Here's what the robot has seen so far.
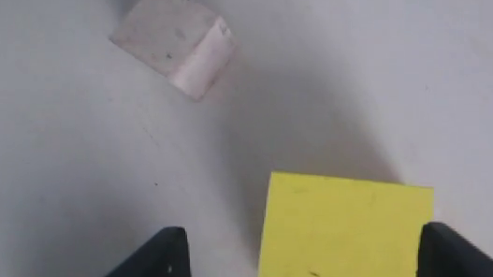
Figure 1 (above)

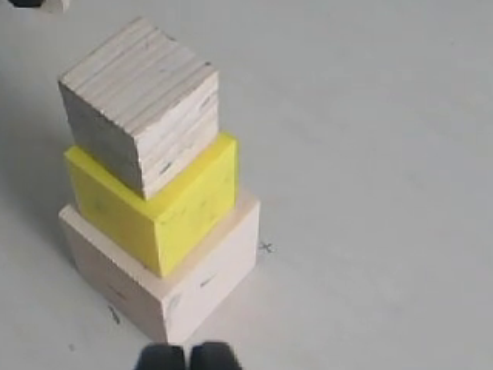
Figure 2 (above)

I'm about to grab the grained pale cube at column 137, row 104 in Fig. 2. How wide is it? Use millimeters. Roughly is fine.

about 67 mm

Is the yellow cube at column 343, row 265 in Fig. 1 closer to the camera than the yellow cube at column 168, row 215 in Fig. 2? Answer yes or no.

yes

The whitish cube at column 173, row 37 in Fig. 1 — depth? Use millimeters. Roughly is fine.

about 223 mm

